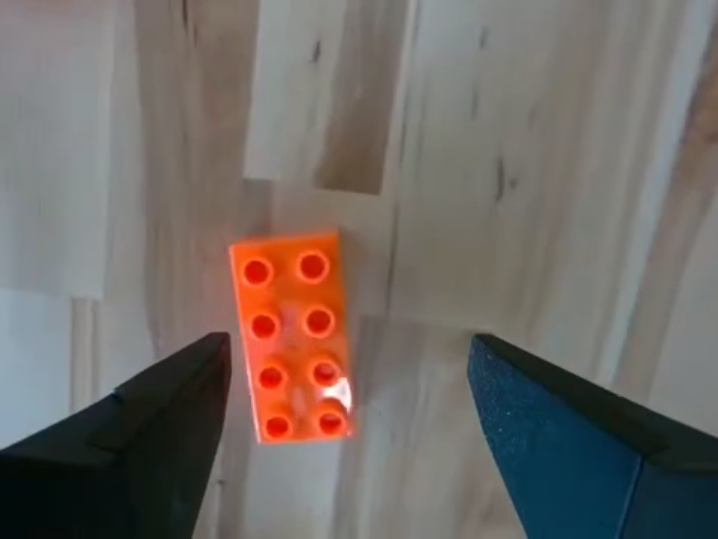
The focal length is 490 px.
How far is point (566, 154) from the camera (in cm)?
14.9
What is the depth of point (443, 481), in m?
0.17
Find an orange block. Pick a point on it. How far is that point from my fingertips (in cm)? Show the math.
Where the fingertips would meet: at (359, 359), depth ≈ 11.0 cm
Orange block: at (286, 268), depth ≈ 13.9 cm
Forward = object depth − fingertip depth = 13.9 − 11.0 = 2.9 cm
Right of the fingertips ≈ -1.8 cm
Down from the fingertips ≈ -2.1 cm
Distance = √(forward² + right² + down²) = √(2.9² + (-1.8)² + (-2.1)²) = 4.0 cm
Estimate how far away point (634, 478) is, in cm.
6.2
